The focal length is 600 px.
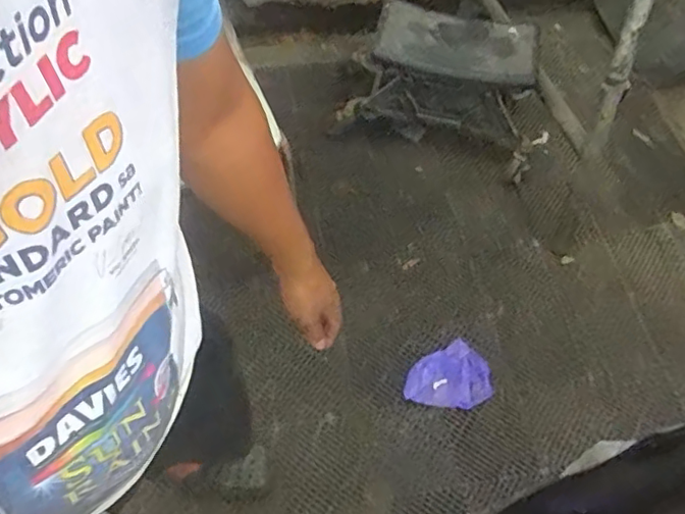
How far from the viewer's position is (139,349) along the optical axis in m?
0.380

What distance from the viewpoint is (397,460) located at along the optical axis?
56.86 inches

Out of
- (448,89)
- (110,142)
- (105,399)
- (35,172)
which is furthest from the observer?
(448,89)

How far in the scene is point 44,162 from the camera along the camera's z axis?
0.837ft

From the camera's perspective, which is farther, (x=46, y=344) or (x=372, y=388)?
(x=372, y=388)

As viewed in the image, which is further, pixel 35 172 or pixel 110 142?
pixel 110 142

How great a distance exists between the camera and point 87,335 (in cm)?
32.9

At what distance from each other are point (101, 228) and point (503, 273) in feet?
4.999

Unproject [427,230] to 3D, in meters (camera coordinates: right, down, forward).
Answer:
(0.252, -0.077, 1.804)

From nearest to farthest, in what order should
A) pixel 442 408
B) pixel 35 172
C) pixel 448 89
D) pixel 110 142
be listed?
pixel 35 172
pixel 110 142
pixel 442 408
pixel 448 89

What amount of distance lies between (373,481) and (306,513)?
173mm

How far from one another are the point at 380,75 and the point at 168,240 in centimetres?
160.1

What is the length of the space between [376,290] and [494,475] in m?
0.547

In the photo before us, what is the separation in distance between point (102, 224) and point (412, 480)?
50.32 inches

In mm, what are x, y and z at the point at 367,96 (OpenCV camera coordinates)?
(77, -500, 1876)

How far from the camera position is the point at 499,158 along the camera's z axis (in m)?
1.799

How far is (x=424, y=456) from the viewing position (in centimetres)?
145.1

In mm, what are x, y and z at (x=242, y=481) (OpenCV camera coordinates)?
(-226, 504, 1337)

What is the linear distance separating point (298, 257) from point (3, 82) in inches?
17.27

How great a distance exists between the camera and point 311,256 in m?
0.665

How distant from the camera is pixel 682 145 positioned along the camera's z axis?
201.0 centimetres

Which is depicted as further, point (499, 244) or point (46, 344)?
point (499, 244)

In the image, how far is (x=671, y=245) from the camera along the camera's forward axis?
70.79 inches
